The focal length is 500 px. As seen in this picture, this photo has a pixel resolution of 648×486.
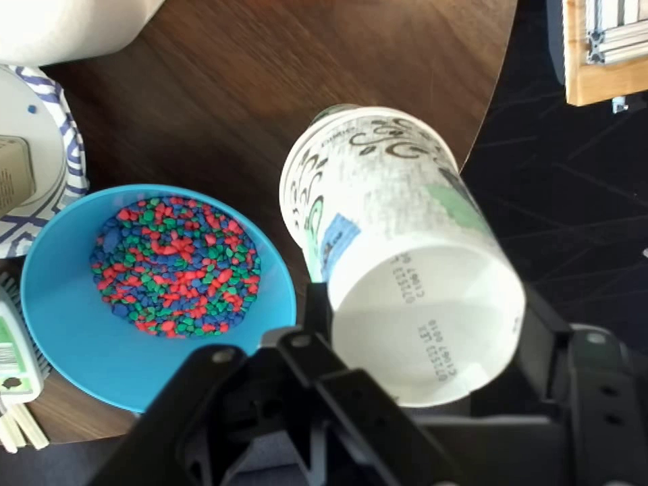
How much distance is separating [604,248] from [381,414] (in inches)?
69.34

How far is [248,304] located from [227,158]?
114mm

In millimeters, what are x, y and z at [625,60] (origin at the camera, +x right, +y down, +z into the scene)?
(340, -206, 558)

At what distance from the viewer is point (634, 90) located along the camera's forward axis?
60.3cm

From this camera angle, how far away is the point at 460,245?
5.50 inches

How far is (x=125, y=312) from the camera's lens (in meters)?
0.379

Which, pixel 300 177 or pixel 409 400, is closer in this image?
pixel 409 400

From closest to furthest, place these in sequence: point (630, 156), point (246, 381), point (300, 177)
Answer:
1. point (246, 381)
2. point (300, 177)
3. point (630, 156)

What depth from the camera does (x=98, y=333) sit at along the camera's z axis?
1.193 feet

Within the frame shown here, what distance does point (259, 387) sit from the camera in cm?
11.4

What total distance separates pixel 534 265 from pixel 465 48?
1427 millimetres

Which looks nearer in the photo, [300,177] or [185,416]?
[185,416]

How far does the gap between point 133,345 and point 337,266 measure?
281 mm

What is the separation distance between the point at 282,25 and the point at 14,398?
35.1 cm

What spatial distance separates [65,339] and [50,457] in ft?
3.550

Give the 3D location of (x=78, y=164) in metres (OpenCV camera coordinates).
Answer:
(-0.152, -0.049, 0.308)

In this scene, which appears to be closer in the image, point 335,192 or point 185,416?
point 185,416

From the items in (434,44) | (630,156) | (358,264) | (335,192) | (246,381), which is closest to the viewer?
(246,381)

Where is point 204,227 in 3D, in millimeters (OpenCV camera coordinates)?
(-85, -11, 354)

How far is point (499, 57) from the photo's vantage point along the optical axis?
33.7 cm

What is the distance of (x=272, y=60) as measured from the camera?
0.329 m

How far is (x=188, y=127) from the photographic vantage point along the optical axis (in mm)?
343

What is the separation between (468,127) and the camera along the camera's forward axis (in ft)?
1.164
